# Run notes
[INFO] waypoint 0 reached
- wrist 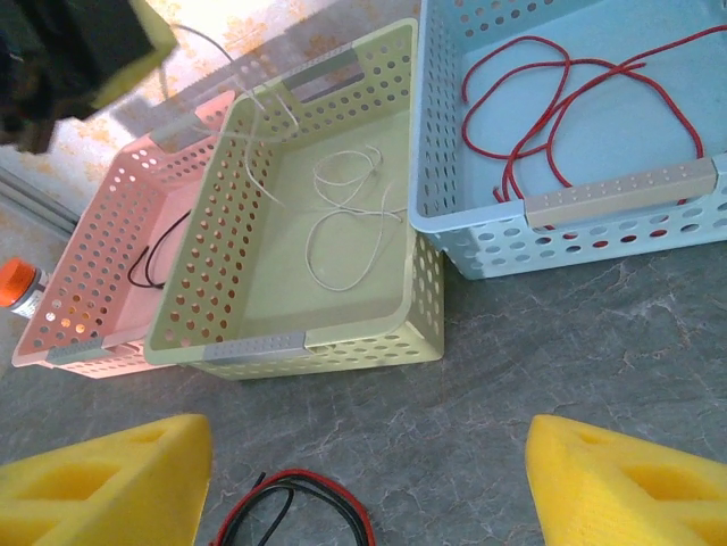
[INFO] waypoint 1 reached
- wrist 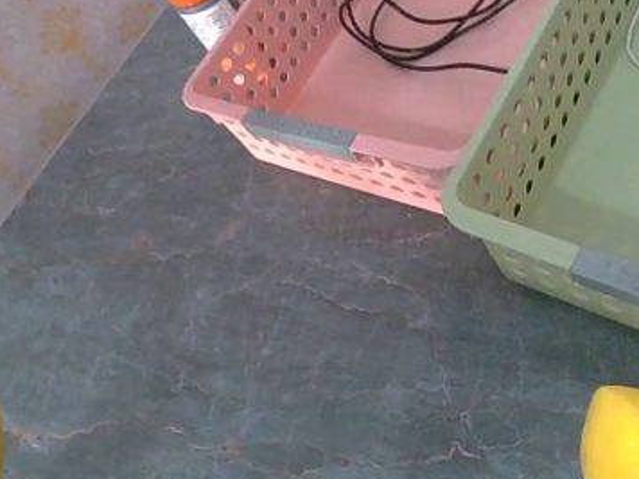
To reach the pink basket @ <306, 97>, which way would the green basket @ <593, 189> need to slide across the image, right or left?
left
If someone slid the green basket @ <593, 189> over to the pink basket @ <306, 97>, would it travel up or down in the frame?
up
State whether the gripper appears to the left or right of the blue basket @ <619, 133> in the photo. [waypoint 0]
left
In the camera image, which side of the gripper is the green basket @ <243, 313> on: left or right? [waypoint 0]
left
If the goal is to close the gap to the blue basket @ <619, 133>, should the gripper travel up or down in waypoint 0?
up
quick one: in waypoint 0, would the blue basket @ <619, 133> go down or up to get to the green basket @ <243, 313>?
down
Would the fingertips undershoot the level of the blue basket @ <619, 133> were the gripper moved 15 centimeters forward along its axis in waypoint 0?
yes
